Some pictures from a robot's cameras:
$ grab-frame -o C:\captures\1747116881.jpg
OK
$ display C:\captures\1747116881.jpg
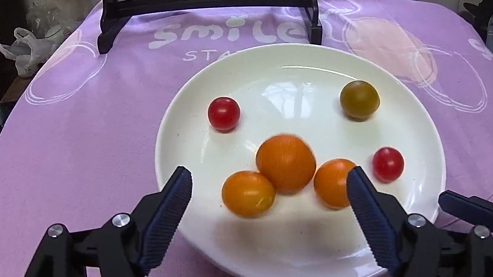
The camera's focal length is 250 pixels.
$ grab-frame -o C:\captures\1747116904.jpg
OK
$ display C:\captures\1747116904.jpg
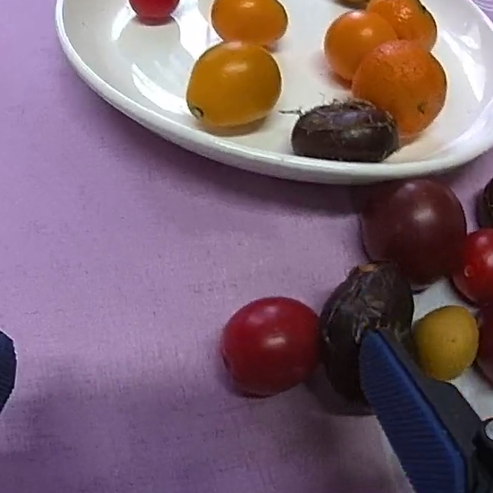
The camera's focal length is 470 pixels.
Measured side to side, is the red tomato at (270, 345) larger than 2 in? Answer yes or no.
No.
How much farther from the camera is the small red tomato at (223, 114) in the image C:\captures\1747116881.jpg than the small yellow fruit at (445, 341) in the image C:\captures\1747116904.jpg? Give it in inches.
3.4 in.
